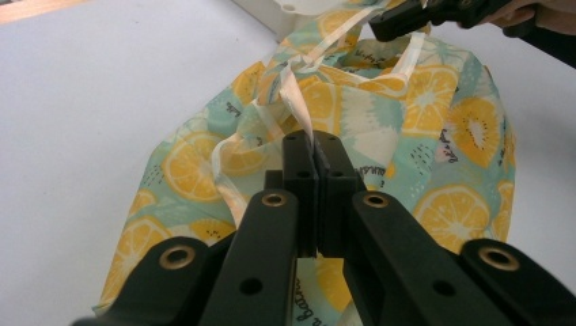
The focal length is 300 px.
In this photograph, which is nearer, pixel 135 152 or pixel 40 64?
pixel 135 152

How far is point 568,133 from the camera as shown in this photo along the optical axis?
33.0cm

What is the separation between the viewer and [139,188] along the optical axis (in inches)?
7.18

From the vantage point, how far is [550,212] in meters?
0.260

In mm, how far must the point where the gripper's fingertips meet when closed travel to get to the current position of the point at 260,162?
59

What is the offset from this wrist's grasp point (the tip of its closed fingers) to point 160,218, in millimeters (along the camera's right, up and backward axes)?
(-83, -30, -58)

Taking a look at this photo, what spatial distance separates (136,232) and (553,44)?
1.968 ft

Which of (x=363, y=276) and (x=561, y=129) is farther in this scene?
(x=561, y=129)

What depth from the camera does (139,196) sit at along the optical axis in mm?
177

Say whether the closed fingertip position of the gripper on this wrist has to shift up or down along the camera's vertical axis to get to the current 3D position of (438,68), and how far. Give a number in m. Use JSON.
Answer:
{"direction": "up", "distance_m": 0.058}

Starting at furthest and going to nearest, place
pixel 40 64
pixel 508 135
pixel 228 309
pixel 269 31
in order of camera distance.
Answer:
pixel 269 31 > pixel 40 64 > pixel 508 135 > pixel 228 309

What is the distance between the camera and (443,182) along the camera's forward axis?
17.3cm

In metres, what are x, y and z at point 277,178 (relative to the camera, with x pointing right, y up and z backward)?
(-0.003, -0.005, -0.099)

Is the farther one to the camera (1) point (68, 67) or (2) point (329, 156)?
(1) point (68, 67)

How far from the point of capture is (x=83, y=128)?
0.218 meters

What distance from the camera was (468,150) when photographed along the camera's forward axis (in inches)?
7.06

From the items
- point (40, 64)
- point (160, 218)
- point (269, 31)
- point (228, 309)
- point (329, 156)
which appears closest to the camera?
point (228, 309)

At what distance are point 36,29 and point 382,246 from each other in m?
0.351

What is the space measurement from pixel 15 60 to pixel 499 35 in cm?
58.0

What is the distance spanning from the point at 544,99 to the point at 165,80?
43.4cm

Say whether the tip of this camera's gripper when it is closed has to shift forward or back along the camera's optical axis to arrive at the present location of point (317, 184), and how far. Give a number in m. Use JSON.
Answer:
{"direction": "back", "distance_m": 0.023}

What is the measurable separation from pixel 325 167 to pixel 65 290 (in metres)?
0.166

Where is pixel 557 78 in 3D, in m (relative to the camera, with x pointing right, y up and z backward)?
(0.361, 0.114, -0.392)

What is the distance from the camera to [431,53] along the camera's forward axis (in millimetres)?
182

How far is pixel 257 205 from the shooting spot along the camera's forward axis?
7.6cm

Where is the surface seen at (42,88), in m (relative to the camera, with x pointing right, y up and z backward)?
(-0.194, 0.059, -0.232)

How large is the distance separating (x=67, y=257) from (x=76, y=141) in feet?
0.279
